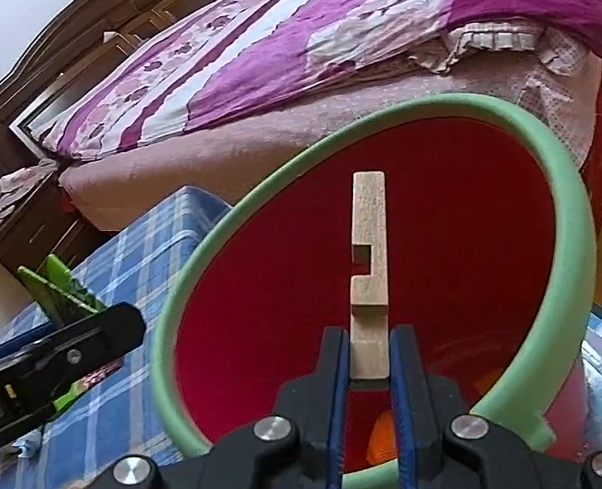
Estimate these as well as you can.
The range from the camera to the spot at <114, 180> is 53.0 in.
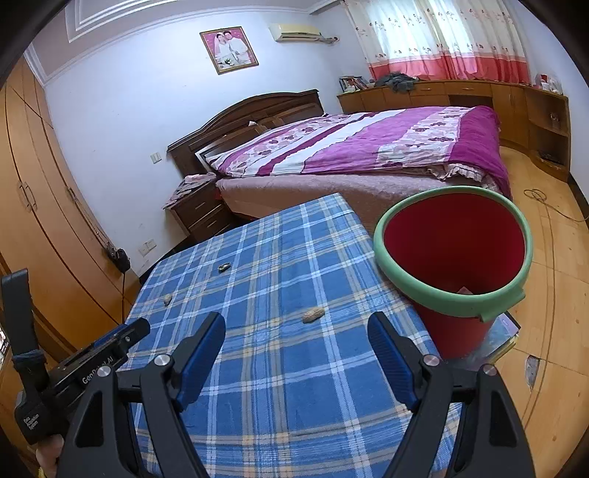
The range from the camera to the spot at <247, 138> is 81.8 in.
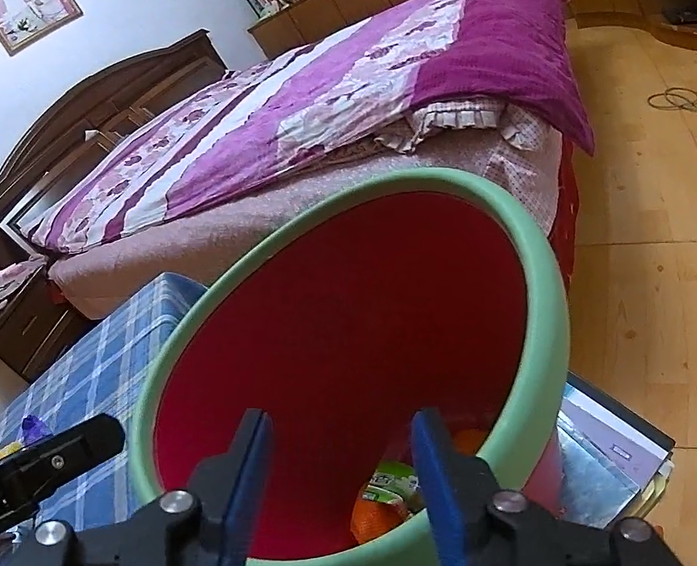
The range from the camera to the spot at <453, 316> is 12.3 in.
